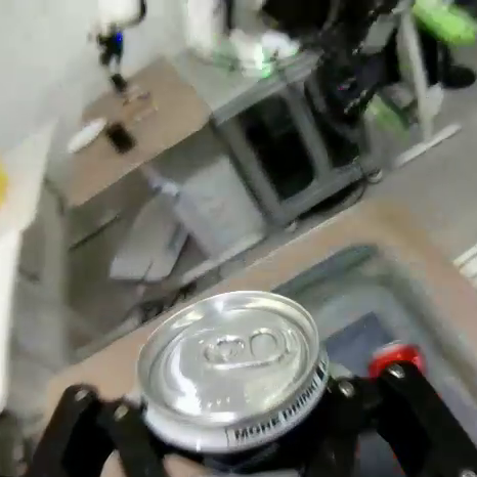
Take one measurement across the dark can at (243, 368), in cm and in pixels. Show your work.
Actual size ≈ 5.6 cm
Edges: (143, 402), (319, 343)
Size in pixels = sqrt((319 - 143)^2 + (402 - 343)^2) = 186 px
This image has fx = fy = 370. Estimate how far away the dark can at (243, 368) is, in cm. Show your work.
Distance = focal length * actual size / size in pixels = 370 * 5.6 / 186 = 11.1 cm
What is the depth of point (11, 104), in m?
2.154
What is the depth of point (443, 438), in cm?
7.5
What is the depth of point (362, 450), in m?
0.289
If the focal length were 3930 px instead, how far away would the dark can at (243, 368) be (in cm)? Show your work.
Distance = focal length * actual size / size in pixels = 3930 * 5.6 / 186 = 118.3 cm
